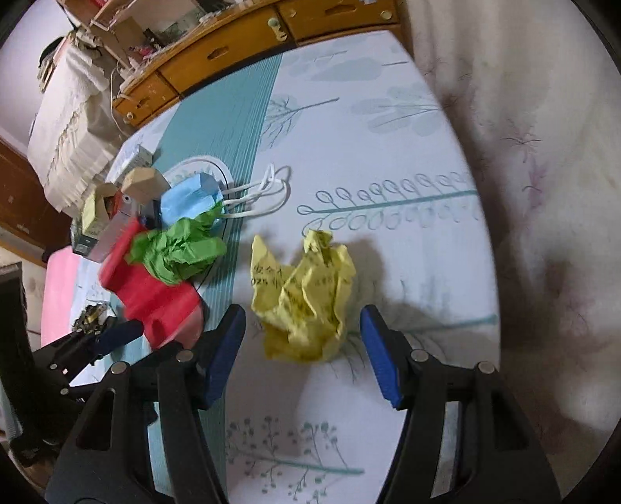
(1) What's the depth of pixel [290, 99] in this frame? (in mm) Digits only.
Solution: 250
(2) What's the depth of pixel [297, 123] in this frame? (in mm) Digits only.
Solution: 229
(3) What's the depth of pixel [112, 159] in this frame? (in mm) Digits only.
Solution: 983
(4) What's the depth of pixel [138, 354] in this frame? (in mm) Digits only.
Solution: 205
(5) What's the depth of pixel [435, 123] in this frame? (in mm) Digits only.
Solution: 177
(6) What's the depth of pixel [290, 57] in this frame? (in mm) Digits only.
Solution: 299
